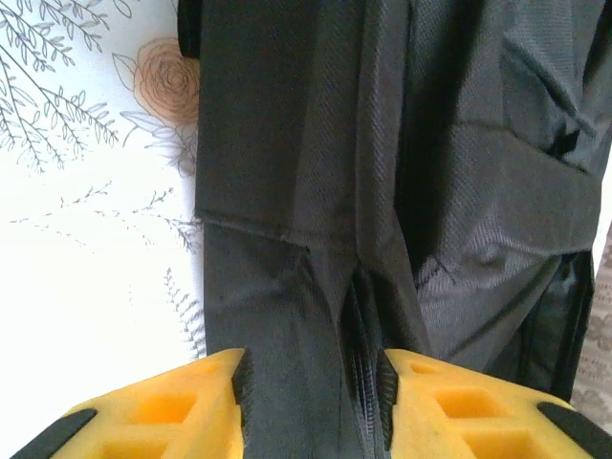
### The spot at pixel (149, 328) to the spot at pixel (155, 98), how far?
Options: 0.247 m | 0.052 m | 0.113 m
0.113 m

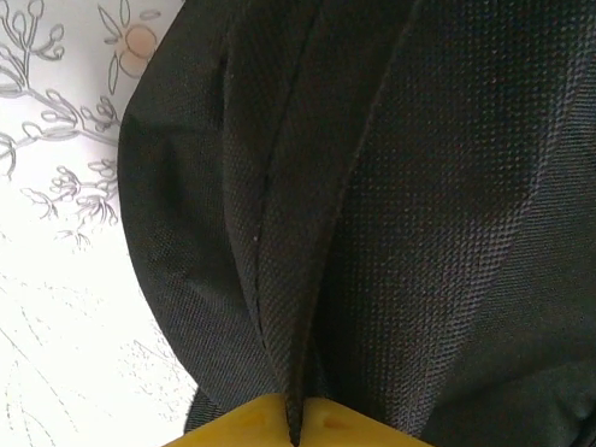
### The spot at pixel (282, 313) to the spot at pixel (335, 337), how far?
0.013 m

